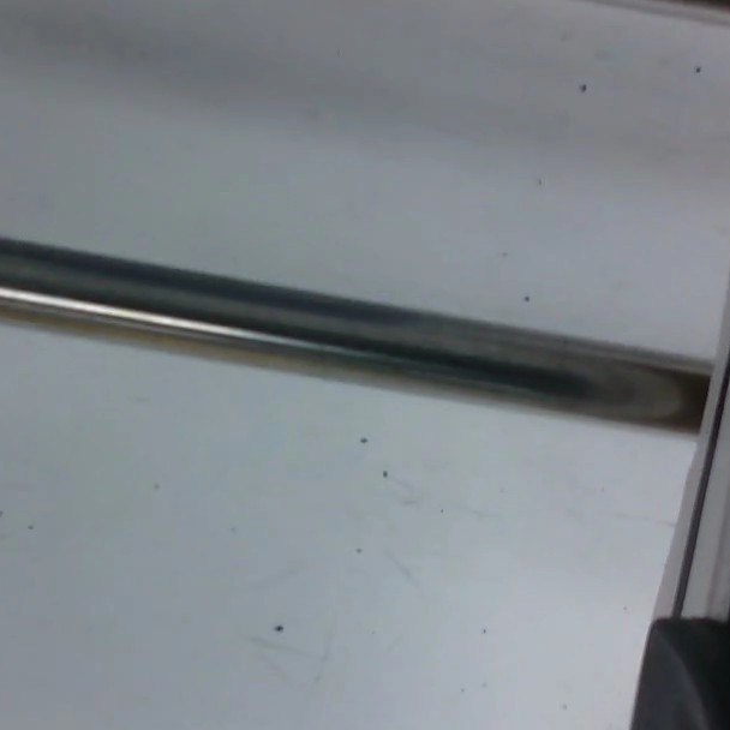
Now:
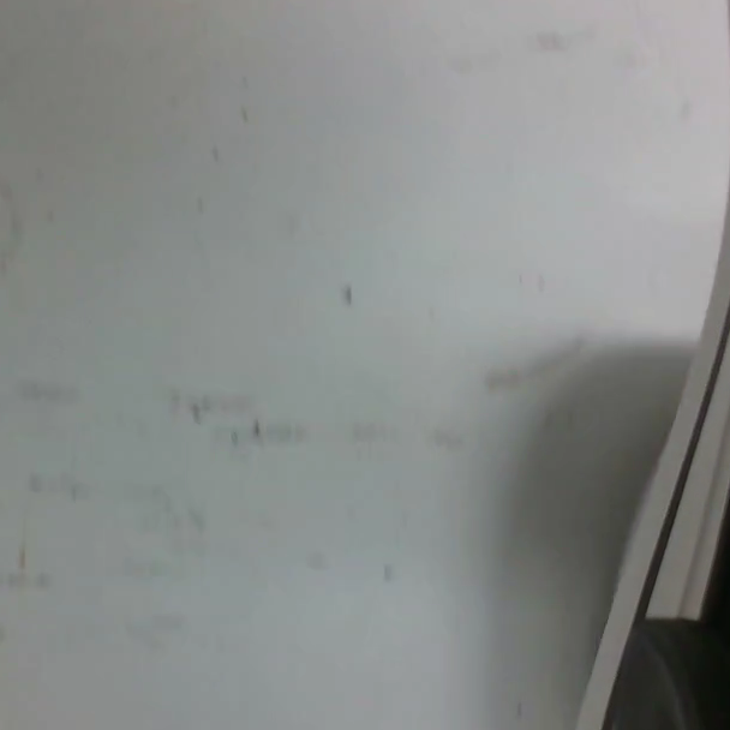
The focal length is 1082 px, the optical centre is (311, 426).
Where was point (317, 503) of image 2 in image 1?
out of view
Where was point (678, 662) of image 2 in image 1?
on the gripper
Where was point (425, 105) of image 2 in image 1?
out of view
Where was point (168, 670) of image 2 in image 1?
out of view
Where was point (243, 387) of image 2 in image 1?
out of view
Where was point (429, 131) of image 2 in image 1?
out of view
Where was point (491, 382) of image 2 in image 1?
out of view
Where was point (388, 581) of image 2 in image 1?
out of view
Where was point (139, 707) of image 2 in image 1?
out of view
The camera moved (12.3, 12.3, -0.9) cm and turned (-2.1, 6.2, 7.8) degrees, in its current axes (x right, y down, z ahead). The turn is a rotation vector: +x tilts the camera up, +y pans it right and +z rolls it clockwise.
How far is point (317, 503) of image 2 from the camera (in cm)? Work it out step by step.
Same point in image 1: out of view, so can't triangulate
Depth ≈ 23.3 cm
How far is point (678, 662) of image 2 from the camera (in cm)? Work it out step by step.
Same point in image 1: it moves with the camera, so can't triangulate
Depth ≈ 10.3 cm
